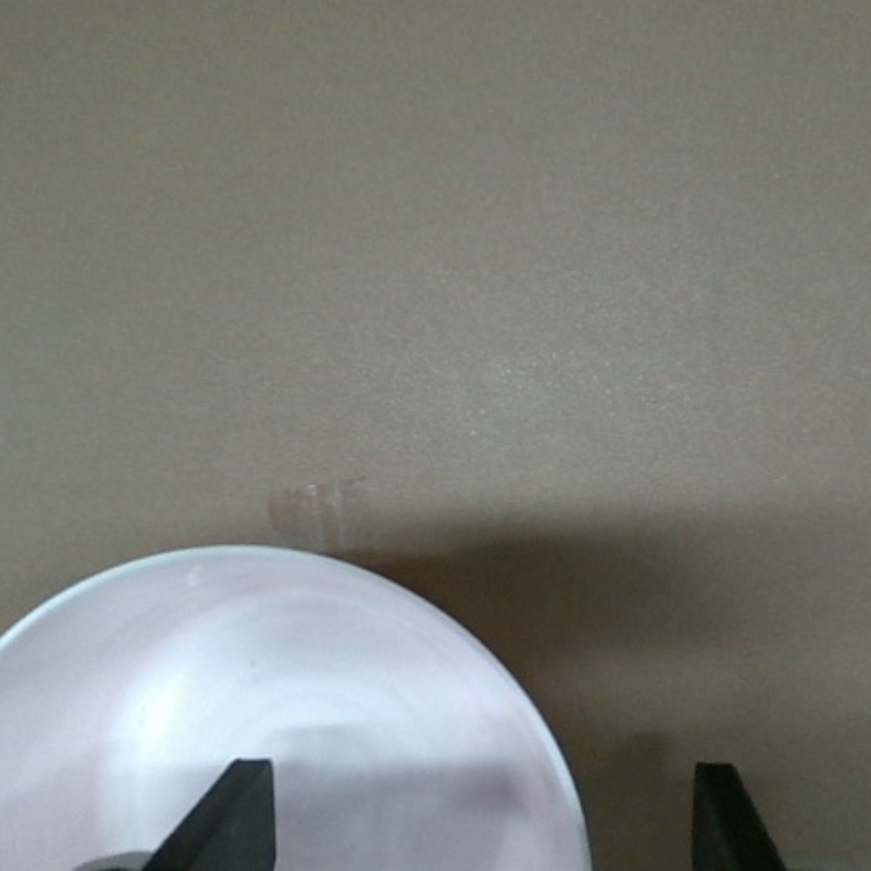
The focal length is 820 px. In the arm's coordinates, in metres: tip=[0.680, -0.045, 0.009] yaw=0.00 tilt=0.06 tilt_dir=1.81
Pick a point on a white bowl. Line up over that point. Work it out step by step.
White bowl: pixel (433, 859)
Where the gripper would land: (489, 763)
Error right in the picture ≈ -0.013 m
Error up in the picture ≈ -0.021 m
Picture right, in the arm's axes = (cos(yaw), sin(yaw)) = (cos(0.00), sin(0.00)) = (1.000, 0.000)
Picture up, in the arm's axes = (-sin(yaw), cos(yaw)) = (0.000, 1.000)
Move = error right × picture right + error up × picture up = -0.013 × (1.000, 0.000) + (-0.021) × (0.000, 1.000) = (-0.013, -0.021) m
Goal = tip + move = (0.680, -0.045) + (-0.013, -0.021) = (0.667, -0.066) m
Distance to move = √((-0.013)² + (-0.021)²) = 0.025 m
Lined up before the move (within 0.02 m)? 0.025 ≥ 0.02, so no
